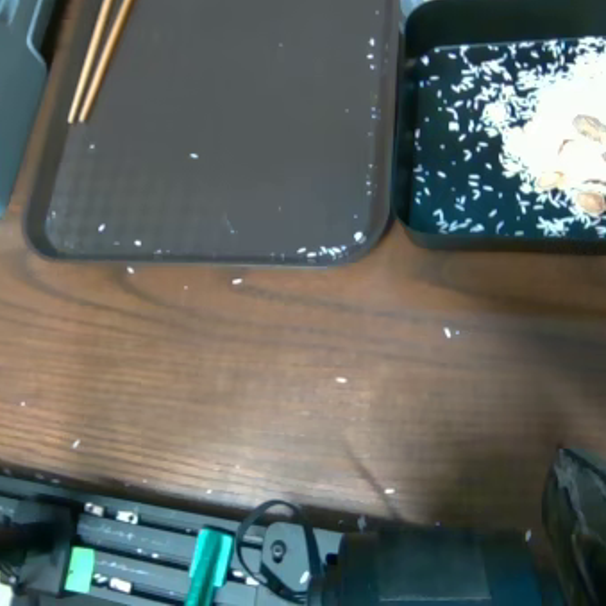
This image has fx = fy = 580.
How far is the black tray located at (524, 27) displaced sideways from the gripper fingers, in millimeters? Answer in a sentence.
The off-center distance of the black tray located at (524, 27) from the gripper centerline is 194 millimeters right.
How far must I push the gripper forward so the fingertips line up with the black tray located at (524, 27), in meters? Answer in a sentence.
The remaining forward travel before the fingers are even with the black tray located at (524, 27) is 0.380 meters.
